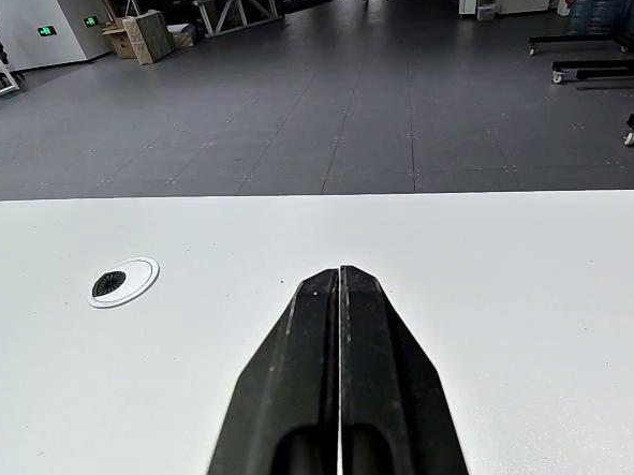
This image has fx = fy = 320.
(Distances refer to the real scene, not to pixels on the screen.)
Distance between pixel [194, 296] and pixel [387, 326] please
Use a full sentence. Measured in 3D, the distance from pixel [194, 296] to pixel [387, 326] is 0.232m.
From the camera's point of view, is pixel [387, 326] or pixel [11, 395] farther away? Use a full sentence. Measured from the camera, the farther of pixel [11, 395] and pixel [387, 326] is pixel [11, 395].
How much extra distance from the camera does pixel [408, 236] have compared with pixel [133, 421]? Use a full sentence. Taking pixel [133, 421] as the reference, pixel [408, 236] is farther away by 0.086m.
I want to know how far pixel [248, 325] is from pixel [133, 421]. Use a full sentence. The direct distance between pixel [248, 325] and pixel [133, 421] works out to 0.086m.
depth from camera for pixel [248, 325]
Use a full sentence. Pixel [248, 325] sits 0.236m from the camera.
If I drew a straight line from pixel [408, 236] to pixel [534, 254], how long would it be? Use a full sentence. The Euclidean distance from pixel [408, 236] to pixel [534, 254] measures 0.096m.
